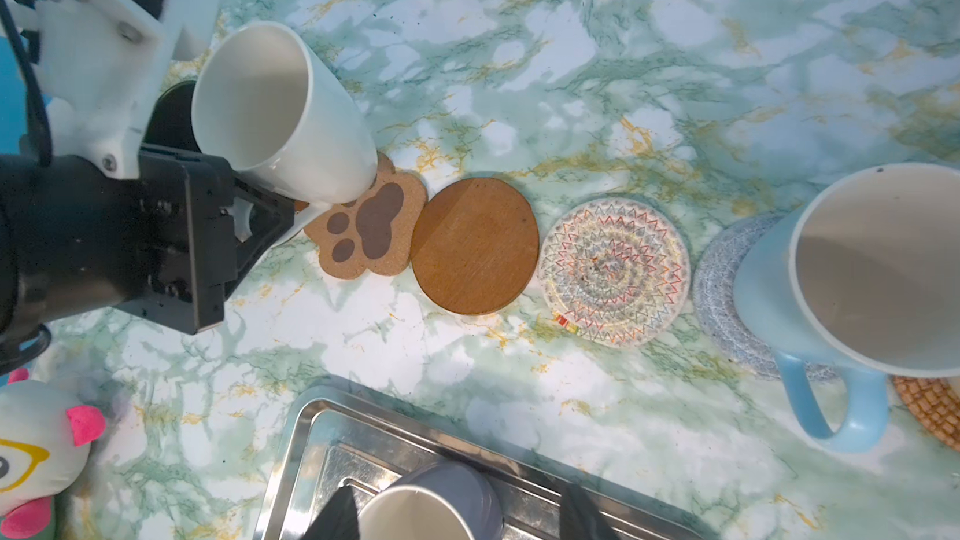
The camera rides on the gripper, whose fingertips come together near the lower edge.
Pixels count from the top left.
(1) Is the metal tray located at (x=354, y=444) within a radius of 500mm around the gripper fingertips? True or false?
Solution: True
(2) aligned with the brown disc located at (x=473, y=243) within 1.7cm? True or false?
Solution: False
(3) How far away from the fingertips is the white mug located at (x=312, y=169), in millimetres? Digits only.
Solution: 194
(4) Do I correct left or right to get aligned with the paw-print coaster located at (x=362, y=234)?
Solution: left
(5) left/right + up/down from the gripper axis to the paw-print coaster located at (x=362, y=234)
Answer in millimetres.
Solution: left by 81 and down by 33
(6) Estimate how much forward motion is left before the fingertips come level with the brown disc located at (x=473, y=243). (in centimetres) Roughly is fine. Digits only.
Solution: 24
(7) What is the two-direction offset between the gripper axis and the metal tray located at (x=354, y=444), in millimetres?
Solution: left by 81 and down by 174
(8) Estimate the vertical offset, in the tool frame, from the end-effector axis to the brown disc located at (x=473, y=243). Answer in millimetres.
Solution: down by 27
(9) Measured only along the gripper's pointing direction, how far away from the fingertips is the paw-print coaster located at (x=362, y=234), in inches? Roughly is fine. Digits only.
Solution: 11
